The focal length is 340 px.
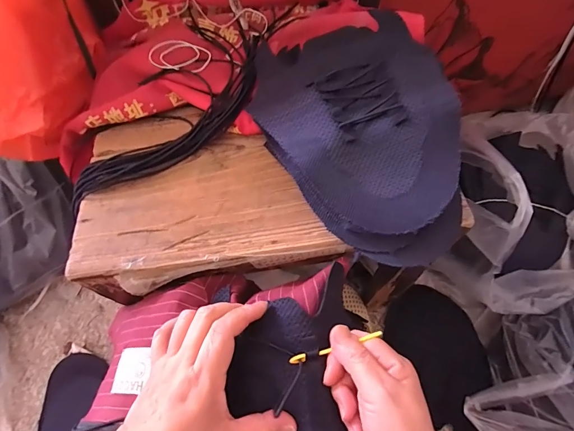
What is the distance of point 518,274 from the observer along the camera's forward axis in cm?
54.0

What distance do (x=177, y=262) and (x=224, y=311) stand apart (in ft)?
0.311

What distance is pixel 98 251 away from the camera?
36.4 cm

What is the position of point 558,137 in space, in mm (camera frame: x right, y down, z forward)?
(481, -138, 609)

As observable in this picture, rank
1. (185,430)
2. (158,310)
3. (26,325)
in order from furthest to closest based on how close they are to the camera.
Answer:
1. (26,325)
2. (158,310)
3. (185,430)

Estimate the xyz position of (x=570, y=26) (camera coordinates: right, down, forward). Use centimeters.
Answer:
(55.4, -37.0, 67.2)

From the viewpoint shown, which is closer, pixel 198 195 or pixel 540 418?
pixel 198 195

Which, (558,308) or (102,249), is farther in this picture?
(558,308)

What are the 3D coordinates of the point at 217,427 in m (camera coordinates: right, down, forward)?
(-0.052, 0.159, 0.259)

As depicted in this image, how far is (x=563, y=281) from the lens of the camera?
0.523 meters

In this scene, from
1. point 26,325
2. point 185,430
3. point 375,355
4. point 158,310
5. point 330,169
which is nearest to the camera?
point 185,430

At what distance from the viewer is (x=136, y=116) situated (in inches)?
16.68

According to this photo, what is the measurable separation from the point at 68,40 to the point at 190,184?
0.230 m

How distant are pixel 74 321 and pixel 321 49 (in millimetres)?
780

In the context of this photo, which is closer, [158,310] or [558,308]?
[158,310]

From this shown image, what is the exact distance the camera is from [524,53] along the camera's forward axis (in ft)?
2.322

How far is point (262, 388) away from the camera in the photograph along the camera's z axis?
11.63 inches

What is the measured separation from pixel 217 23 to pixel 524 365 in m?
0.706

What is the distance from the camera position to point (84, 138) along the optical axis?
0.434m

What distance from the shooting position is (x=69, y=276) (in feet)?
1.167

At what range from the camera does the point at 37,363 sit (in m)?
0.747

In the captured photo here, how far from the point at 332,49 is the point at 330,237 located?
19.8 centimetres

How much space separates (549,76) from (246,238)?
80.4 cm
